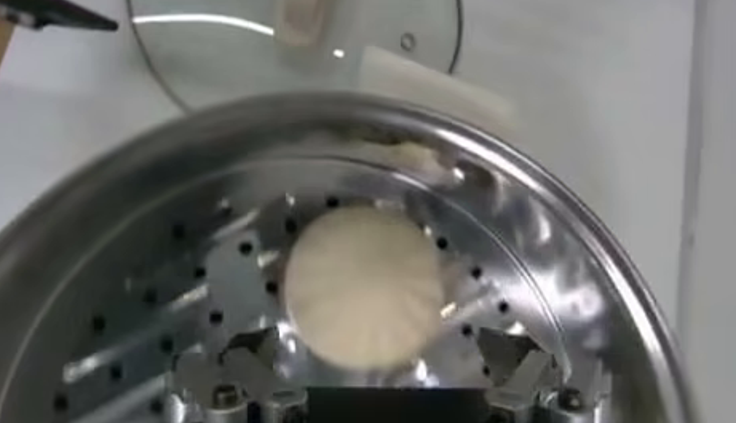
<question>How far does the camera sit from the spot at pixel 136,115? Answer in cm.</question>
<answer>About 39.9 cm.</answer>
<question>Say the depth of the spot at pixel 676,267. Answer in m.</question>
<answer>About 0.483 m.</answer>
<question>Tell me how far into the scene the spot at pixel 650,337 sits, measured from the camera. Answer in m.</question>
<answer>About 0.216 m.</answer>
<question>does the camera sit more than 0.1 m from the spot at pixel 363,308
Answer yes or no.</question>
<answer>Yes.</answer>
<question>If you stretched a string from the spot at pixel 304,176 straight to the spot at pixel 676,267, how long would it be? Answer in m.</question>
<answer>About 0.387 m.</answer>
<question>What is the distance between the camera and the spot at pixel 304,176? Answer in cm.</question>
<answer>About 27.1 cm.</answer>
